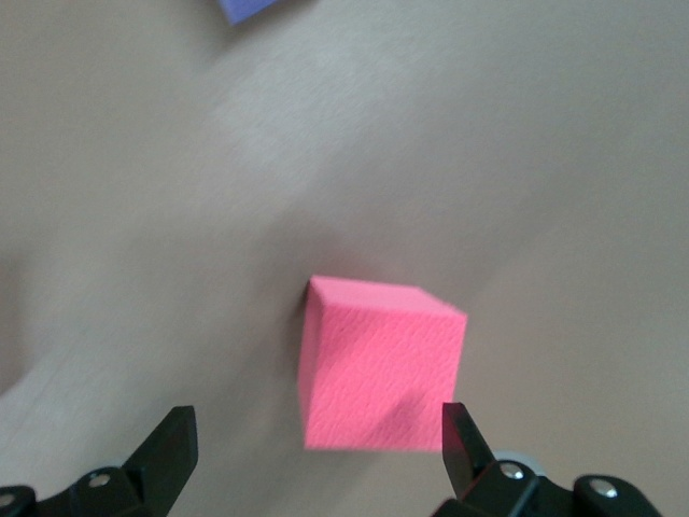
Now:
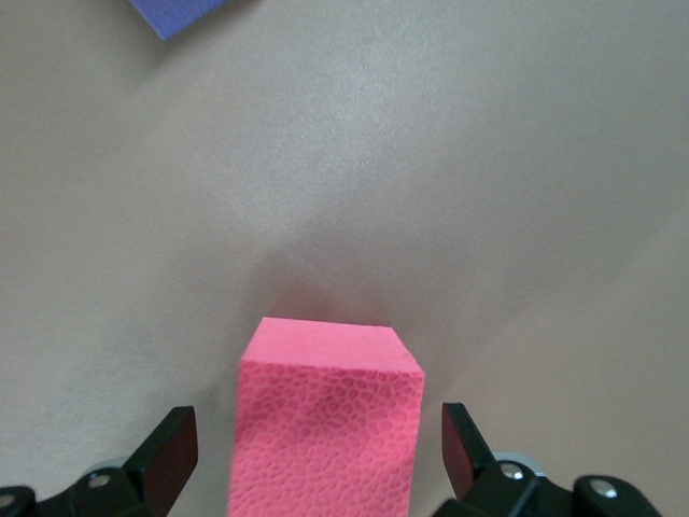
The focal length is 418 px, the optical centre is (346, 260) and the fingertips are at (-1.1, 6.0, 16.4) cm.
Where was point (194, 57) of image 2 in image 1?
[258, 43]
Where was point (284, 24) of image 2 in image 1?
[339, 19]
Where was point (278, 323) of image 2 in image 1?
[328, 280]
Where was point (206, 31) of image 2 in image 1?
[270, 20]
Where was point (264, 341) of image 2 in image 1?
[327, 292]
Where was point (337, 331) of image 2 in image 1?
[379, 287]
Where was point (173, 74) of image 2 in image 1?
[240, 57]
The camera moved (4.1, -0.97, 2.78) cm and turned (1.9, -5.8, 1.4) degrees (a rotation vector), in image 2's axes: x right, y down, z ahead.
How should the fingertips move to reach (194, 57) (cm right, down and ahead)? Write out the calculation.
Match in image 1: (258, 43)
Lens distortion: small
With the camera's turn undone = (258, 43) rotated by (-1.9, 5.8, -1.4) degrees = (298, 65)
Shift in x = 298 − 194 = 104 px
Pixels from centre = 298 − 346 = -48 px
Depth = (focal length × move right − pixels from centre × move ahead) ÷ shift = (418 × 4.1 − (-48) × 2.78) ÷ 104 = (1713.8 − (-133.44)) ÷ 104 = 1847.24 ÷ 104 = 17.8 cm
Right of the camera = (x − centre x) × depth ÷ focal length = (194 − 346) × 17.8 ÷ 418 = -6.5 cm
Down from the camera = (y − centre y) × depth ÷ focal length = (57 − 260) × 17.8 ÷ 418 = -8.6 cm
Offset = (right, down, depth) − fingertips = (-6.5, -8.6, 17.8) − (-1.1, 6.0, 16.4) = (-5.4, -14.6, 1.4) cm
Between the fingers? no
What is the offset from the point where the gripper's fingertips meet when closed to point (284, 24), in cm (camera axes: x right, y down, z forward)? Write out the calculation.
Match in image 1: (339, 19)
Lens distortion: small
With the camera's turn undone = (339, 19) rotated by (-1.9, 5.8, -1.4) degrees = (375, 36)
Shift in x = 375 − 284 = 91 px
Pixels from centre = 375 − 346 = 29 px
Depth = (focal length × move right − pixels from centre × move ahead) ÷ shift = (418 × 4.1 − 29 × 2.78) ÷ 91 = (1713.8 − 80.62) ÷ 91 = 1633.18 ÷ 91 = 17.9 cm
Right of the camera = (x − centre x) × depth ÷ focal length = (284 − 346) × 17.9 ÷ 418 = -2.7 cm
Down from the camera = (y − centre y) × depth ÷ focal length = (24 − 260) × 17.9 ÷ 418 = -10.1 cm
Offset = (right, down, depth) − fingertips = (-2.7, -10.1, 17.9) − (-1.1, 6.0, 16.4) = (-1.6, -16.1, 1.5) cm
Between the fingers? no
